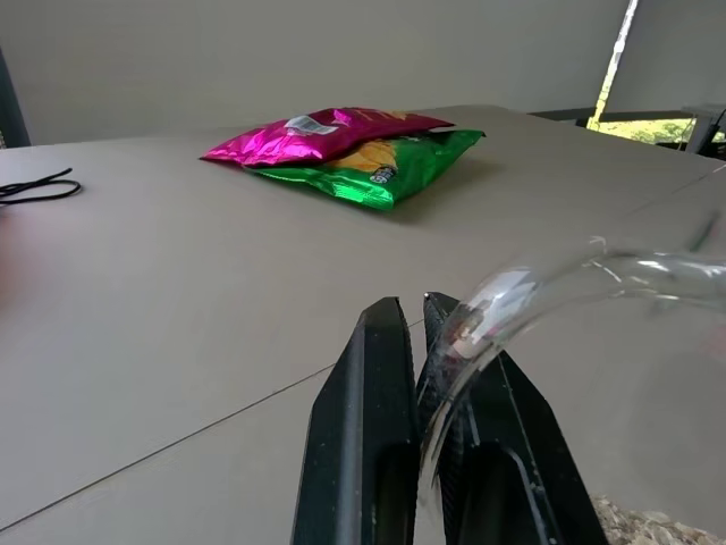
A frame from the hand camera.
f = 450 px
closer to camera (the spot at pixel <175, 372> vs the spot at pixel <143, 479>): The spot at pixel <143, 479>
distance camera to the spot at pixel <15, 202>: 12.9 inches
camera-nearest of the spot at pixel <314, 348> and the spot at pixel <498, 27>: The spot at pixel <314, 348>
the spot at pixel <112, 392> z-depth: 7.0 inches
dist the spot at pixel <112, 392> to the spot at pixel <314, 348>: 3.4 inches
